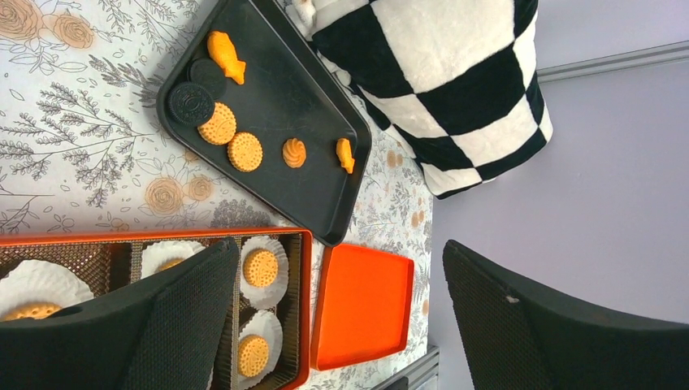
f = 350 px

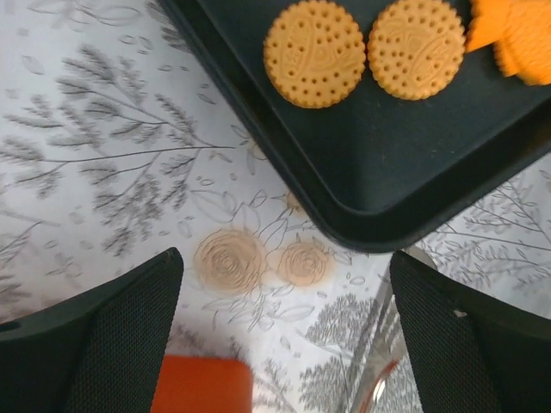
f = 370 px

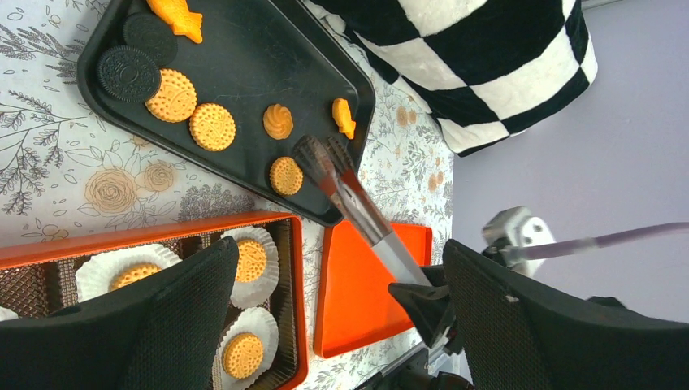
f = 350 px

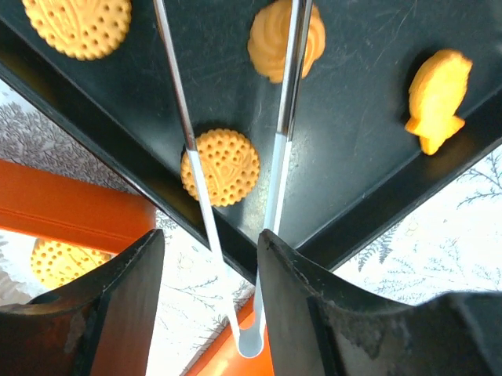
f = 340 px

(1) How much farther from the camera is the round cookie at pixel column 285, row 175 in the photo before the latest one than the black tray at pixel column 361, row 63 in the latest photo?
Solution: 23.4cm
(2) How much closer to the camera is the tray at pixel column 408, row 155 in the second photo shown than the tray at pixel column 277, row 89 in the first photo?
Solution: 28.7cm
